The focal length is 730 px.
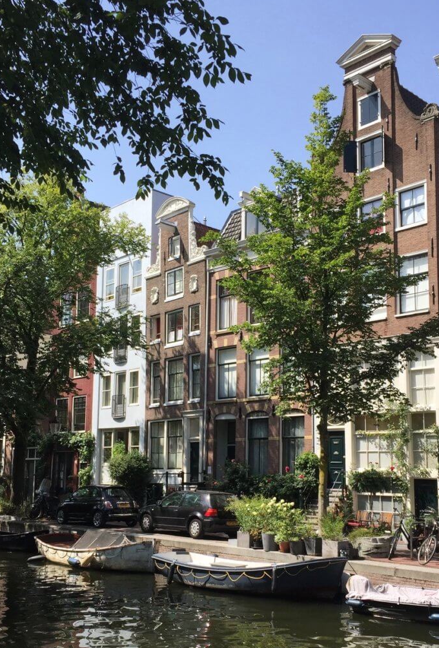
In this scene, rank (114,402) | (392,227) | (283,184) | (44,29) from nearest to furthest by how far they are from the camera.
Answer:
(44,29) < (283,184) < (392,227) < (114,402)

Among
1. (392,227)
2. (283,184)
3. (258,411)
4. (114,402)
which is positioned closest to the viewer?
(283,184)

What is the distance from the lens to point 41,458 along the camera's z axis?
42.8m

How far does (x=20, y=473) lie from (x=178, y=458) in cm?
761

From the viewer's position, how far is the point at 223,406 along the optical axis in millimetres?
32245

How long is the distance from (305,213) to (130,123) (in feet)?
33.8

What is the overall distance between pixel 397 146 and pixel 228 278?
9635mm

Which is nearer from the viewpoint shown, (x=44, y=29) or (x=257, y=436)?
(x=44, y=29)

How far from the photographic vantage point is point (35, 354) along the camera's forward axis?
1189 inches

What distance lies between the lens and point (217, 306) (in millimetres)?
33501

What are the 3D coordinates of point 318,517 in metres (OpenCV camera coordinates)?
(2.68, 5.24, 19.71)

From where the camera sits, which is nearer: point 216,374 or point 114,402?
point 216,374

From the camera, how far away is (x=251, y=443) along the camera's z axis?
30695 mm

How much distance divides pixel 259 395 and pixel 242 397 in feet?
3.38

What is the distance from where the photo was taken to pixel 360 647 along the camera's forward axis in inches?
482

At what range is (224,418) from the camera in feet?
106

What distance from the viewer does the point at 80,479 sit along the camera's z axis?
4015cm

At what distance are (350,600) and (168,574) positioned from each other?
18.4 ft

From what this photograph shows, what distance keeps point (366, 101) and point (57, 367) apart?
16.2 meters

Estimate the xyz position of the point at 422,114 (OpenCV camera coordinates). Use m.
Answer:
(7.16, -7.40, 25.69)

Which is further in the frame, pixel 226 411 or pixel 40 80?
pixel 226 411

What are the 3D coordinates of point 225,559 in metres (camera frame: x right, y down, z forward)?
(0.16, 6.04, 18.66)

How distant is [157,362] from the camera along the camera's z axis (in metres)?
37.1
